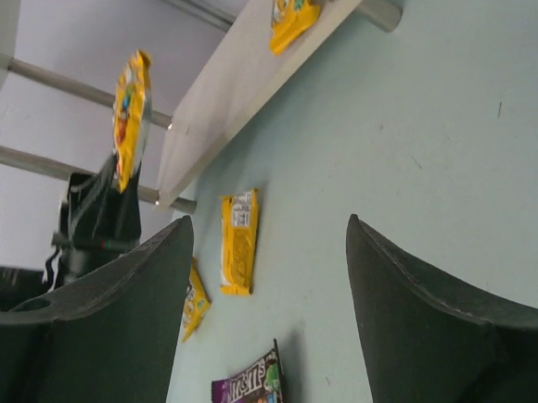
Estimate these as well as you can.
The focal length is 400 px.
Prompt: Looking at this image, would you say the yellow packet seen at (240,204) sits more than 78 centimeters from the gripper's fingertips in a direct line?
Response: no

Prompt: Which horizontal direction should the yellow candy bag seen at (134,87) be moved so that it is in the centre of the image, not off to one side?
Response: right

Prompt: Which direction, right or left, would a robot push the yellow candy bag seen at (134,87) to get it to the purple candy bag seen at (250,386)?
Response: right

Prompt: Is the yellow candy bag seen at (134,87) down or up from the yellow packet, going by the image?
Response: up

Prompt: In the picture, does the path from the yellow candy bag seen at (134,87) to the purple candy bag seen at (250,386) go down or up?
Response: down

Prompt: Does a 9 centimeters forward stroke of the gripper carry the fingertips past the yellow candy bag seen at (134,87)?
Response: no

